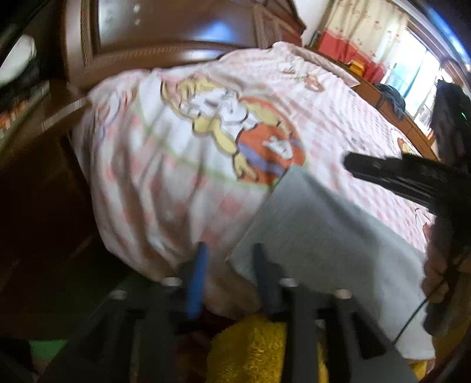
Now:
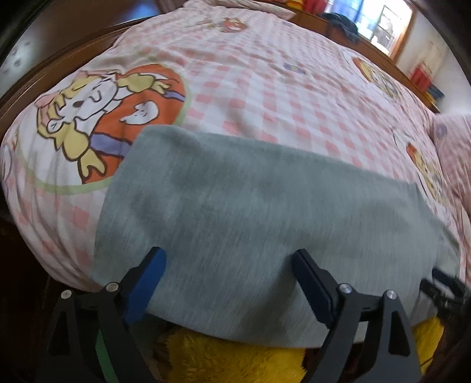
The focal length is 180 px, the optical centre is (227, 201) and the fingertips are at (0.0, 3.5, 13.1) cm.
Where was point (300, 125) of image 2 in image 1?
[365, 195]
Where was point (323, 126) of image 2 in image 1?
[376, 198]
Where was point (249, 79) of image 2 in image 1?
[336, 148]
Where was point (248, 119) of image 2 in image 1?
[342, 183]
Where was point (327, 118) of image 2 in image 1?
[378, 193]
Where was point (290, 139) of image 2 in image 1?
[360, 204]
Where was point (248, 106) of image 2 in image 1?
[340, 172]
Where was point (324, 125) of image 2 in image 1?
[376, 198]
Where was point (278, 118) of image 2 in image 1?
[353, 186]
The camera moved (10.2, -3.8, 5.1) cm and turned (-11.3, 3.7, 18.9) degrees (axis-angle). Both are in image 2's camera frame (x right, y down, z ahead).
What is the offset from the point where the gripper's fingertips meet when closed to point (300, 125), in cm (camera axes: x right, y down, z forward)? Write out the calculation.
In image 1: (365, 195)
Lens distortion: too large to triangulate
Estimated depth ~ 17.4 cm
Right of the camera ~ 8.0 cm
Down from the camera ~ -8.3 cm
From the fingertips = (right, down, depth) - fingertips = (8.0, -8.3, 17.4) - (0.0, 3.5, 13.1) = (8.0, -11.8, 4.3) cm
If I closed now, would that point be between the fingertips? no
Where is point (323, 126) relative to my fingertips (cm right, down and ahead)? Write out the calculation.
In image 1: (376, 198)
Lens distortion: too large to triangulate
Estimated depth ~ 18.8 cm
Right of the camera ~ 11.9 cm
Down from the camera ~ -9.3 cm
From the fingertips = (right, down, depth) - fingertips = (11.9, -9.3, 18.8) - (0.0, 3.5, 13.1) = (11.9, -12.8, 5.7) cm
If I closed now, would that point be between the fingertips? no
